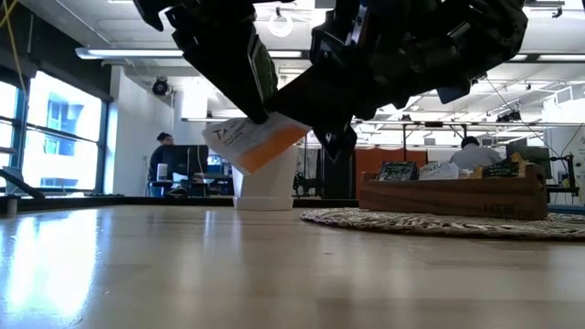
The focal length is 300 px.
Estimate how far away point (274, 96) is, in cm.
25.9
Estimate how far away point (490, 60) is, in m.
0.306
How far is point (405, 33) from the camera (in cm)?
31.3
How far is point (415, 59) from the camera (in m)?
0.282
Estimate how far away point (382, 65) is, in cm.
27.1
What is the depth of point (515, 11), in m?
0.308
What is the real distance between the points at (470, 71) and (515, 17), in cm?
6.2
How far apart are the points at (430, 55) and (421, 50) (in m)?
0.010
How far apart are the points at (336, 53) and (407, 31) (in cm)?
10.8
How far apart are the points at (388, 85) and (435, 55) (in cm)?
6.2
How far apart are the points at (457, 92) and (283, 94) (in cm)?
19.3
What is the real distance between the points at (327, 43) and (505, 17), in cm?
18.3
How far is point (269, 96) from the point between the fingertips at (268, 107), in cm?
1.0
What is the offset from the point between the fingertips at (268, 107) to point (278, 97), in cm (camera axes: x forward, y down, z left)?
-0.8, -0.7, -0.9
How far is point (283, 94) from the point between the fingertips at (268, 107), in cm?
1.9
